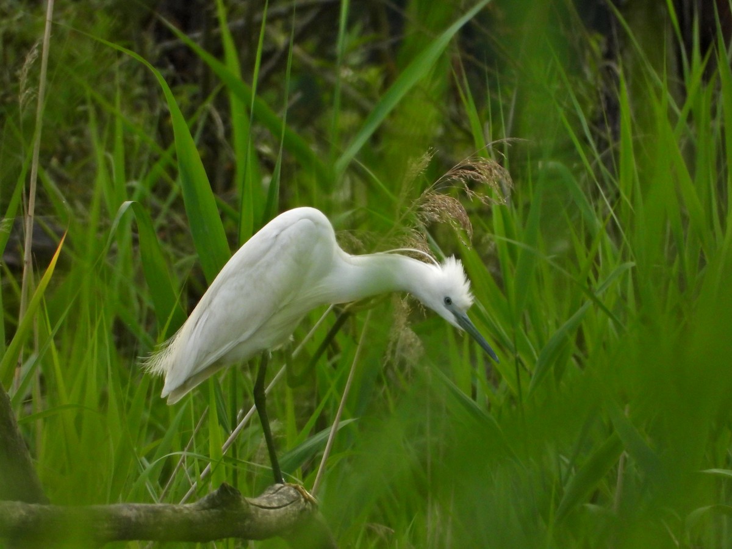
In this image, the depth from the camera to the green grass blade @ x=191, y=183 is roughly 1.50m.
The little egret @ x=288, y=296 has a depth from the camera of 1.72m.
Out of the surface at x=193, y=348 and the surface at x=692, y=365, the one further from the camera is the surface at x=193, y=348.
